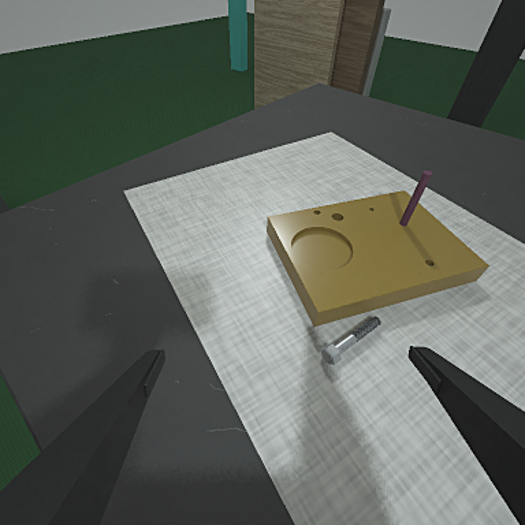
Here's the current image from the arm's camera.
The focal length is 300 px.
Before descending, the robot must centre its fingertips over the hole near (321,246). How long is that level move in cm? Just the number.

14.9

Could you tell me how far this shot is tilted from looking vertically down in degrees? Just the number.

42

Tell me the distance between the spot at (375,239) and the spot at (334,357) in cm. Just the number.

12.2

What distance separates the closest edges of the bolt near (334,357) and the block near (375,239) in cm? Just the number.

0.8

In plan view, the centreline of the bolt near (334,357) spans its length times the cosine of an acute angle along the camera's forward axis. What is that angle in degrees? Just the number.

53

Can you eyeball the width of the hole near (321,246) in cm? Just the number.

5.5

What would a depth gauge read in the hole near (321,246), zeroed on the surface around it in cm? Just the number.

0.5

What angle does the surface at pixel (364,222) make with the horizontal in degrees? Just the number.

0

